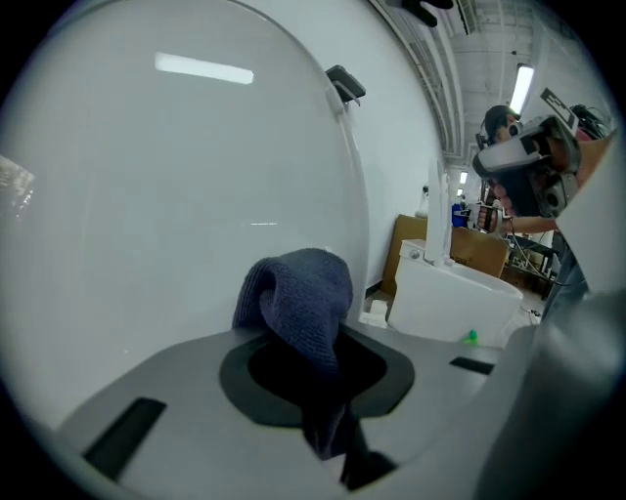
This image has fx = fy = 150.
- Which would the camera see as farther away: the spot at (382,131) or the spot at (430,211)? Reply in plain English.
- The spot at (382,131), I'd say.
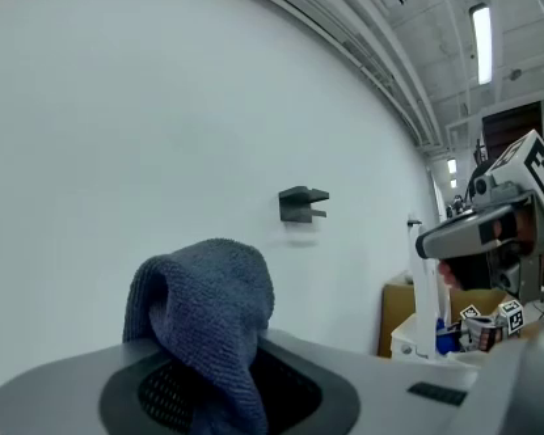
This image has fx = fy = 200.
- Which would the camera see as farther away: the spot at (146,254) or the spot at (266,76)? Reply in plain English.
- The spot at (266,76), I'd say.
